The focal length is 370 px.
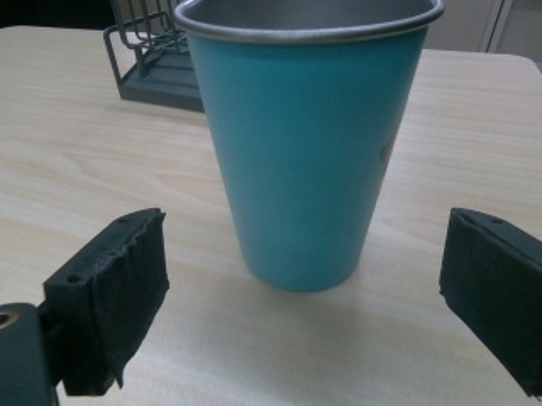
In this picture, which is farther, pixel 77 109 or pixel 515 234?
pixel 77 109

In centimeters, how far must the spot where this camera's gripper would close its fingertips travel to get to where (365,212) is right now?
4.9

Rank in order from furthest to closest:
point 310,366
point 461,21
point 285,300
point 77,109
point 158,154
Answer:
point 461,21 > point 77,109 > point 158,154 > point 285,300 > point 310,366

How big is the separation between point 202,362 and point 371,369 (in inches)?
2.60

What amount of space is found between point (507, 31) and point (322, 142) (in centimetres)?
168.8

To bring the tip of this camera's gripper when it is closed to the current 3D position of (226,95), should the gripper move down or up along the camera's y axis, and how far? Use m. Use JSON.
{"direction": "up", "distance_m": 0.042}

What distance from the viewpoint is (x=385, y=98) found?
11.5 cm

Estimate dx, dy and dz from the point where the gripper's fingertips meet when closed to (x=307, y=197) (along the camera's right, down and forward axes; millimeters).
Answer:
(5, -11, 20)

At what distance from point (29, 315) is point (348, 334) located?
0.12 m

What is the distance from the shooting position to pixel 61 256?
18.8 centimetres

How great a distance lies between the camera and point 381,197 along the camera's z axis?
8.73 inches

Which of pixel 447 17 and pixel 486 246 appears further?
pixel 447 17

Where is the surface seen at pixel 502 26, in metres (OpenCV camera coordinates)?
(0.877, -0.672, 1.393)

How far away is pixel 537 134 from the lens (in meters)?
0.28

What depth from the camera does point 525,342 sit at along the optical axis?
0.07 meters

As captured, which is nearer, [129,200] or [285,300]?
[285,300]

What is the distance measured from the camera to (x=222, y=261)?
0.591ft

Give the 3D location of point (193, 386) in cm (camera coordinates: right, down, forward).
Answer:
(-2.9, 6.9, 13.7)

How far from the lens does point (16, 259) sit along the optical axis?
0.19 m

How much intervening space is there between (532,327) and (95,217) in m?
0.21

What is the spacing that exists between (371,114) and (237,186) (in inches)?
2.19

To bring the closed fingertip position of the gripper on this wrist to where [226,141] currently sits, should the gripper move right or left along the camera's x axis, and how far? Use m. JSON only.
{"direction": "left", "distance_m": 0.024}

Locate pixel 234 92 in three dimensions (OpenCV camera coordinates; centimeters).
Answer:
(-1.1, -3.4, 11.2)

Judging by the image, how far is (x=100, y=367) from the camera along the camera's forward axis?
2.66 inches

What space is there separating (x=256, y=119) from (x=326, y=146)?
2.4 centimetres

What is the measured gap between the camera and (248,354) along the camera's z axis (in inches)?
5.78

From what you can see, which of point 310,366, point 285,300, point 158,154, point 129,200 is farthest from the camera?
point 158,154
